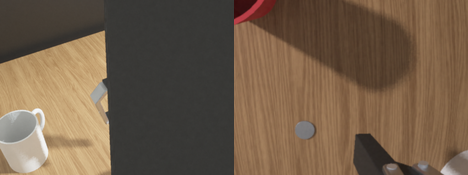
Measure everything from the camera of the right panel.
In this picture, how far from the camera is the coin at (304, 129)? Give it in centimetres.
25.6 centimetres
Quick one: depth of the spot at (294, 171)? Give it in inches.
10.5 inches
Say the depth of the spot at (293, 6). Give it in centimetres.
23.2 centimetres
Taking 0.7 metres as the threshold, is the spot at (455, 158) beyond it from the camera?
no
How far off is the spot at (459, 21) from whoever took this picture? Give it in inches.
10.3 inches
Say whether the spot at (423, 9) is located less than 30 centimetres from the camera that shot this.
yes
